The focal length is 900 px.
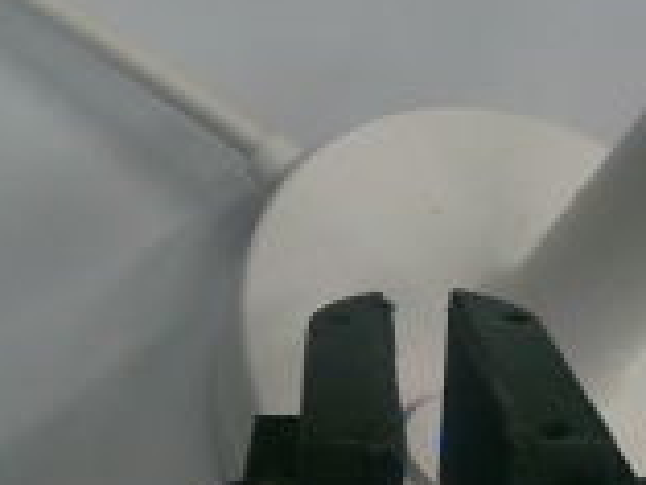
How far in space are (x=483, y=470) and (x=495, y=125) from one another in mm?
101

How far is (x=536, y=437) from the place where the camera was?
0.074m

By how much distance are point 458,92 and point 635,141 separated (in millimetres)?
114

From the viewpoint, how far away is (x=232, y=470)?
0.472 feet

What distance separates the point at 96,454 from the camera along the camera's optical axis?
146 mm

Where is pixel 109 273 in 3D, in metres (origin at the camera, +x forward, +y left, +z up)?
(0.166, 0.039, -0.006)

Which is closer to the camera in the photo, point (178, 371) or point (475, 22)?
point (178, 371)

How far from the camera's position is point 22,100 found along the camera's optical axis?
18.4cm

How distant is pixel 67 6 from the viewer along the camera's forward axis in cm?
18.5

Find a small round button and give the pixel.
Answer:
(417,433)

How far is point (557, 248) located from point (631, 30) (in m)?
0.161

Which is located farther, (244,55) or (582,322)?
(244,55)

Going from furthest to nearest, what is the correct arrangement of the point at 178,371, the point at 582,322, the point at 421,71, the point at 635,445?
the point at 421,71 → the point at 178,371 → the point at 635,445 → the point at 582,322

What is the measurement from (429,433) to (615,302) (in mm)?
31

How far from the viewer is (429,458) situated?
0.109 meters

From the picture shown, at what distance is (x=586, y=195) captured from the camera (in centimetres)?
11.9

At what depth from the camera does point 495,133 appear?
6.69 inches

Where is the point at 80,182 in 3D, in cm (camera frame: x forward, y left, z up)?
(17.6, 4.7, 1.1)
